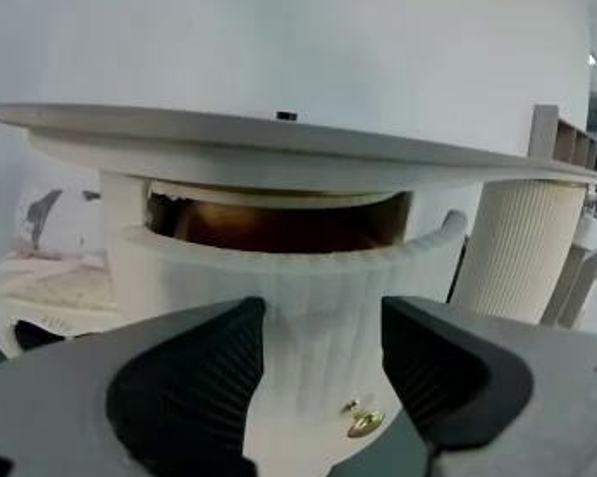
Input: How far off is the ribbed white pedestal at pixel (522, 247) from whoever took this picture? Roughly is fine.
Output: 53 centimeters
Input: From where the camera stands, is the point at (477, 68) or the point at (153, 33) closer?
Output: the point at (153, 33)
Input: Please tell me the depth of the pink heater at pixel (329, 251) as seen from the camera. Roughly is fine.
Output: not in the image
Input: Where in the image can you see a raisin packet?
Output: no raisin packet in this image
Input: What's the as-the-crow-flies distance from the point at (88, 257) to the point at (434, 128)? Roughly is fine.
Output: 104 centimeters
